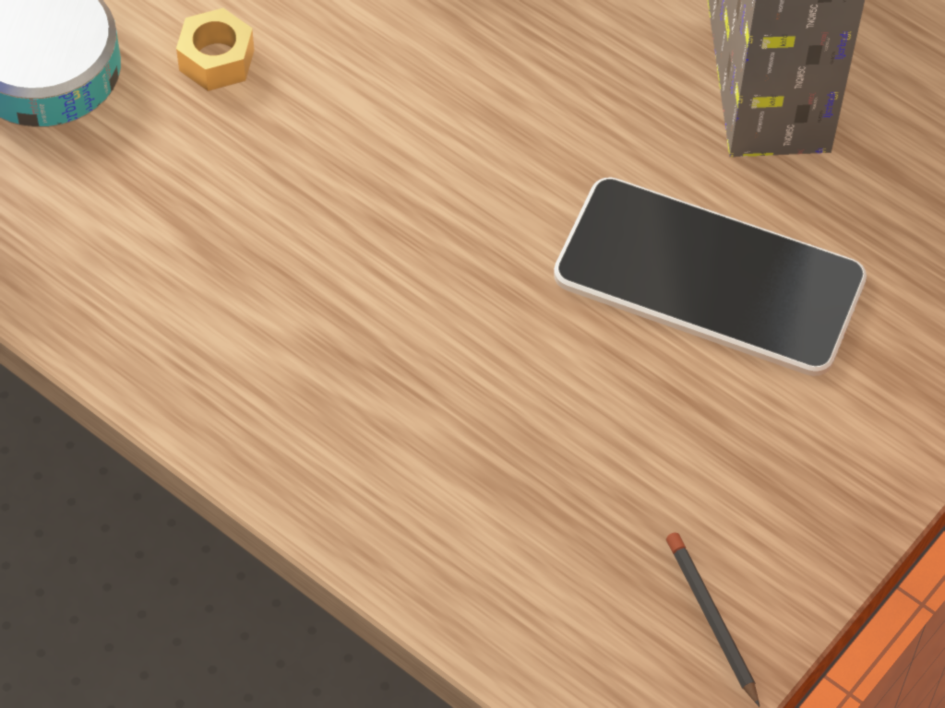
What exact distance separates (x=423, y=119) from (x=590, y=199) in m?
0.109

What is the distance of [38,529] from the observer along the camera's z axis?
2.072m

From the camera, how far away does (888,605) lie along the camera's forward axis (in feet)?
3.966

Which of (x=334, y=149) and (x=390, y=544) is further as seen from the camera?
(x=334, y=149)

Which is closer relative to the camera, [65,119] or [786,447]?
[786,447]

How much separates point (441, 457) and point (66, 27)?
329 millimetres

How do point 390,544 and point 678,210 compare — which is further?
point 678,210

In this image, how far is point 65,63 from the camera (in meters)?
1.457

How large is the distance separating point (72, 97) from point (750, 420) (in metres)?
0.411

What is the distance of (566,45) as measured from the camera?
151.3 centimetres

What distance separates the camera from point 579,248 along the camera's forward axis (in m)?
1.430

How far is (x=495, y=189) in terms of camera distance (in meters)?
1.460

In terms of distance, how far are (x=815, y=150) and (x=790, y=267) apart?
8.4 cm

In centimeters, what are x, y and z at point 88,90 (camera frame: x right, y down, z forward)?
(-21.1, -14.5, 146.2)

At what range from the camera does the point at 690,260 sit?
1.427m

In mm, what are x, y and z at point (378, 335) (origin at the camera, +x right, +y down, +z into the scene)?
(-50, -10, 1409)

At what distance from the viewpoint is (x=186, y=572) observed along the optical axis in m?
2.054
